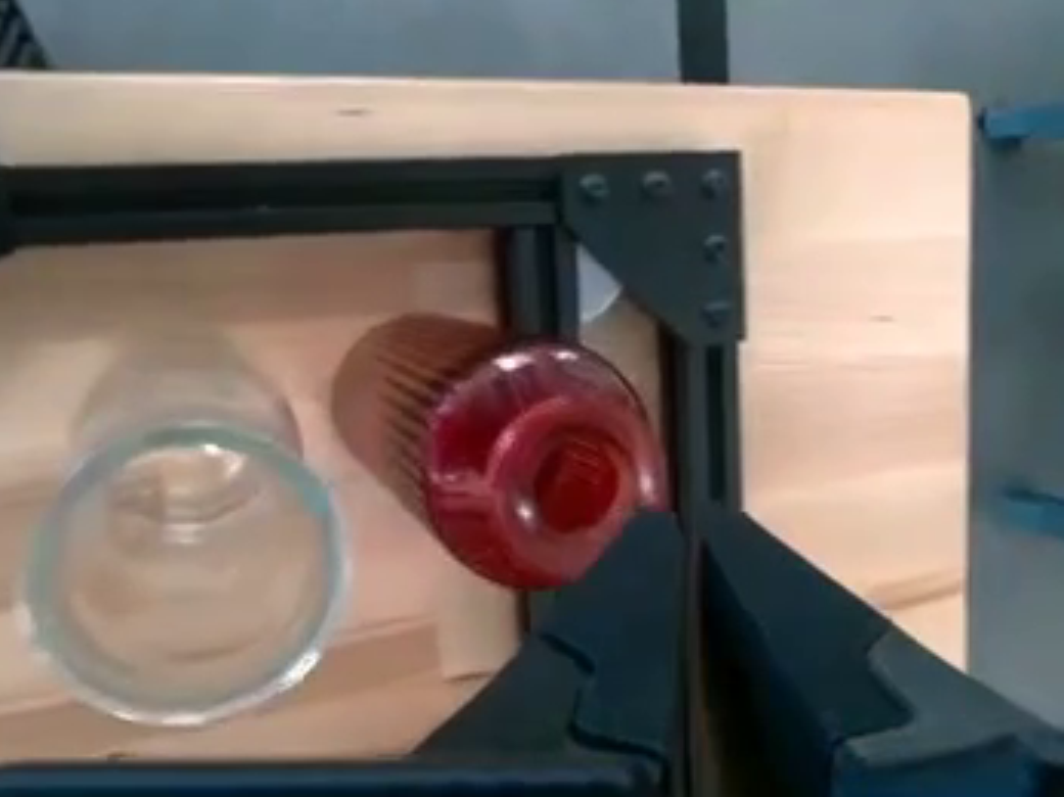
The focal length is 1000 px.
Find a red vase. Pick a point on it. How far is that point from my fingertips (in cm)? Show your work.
Where the fingertips would meet: pixel (689, 548), depth ≈ 10.9 cm
Red vase: pixel (525, 464), depth ≈ 18.6 cm
Forward = object depth - fingertip depth = 18.6 - 10.9 = 7.7 cm
Right of the fingertips ≈ -2.3 cm
Down from the fingertips ≈ -0.3 cm
Straight-line distance = sqrt(forward^2 + right^2 + down^2) = sqrt(7.7^2 + (-2.3)^2 + (-0.3)^2) = 8.0 cm
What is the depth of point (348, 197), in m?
0.27
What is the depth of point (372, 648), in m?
0.31
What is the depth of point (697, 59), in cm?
124.8
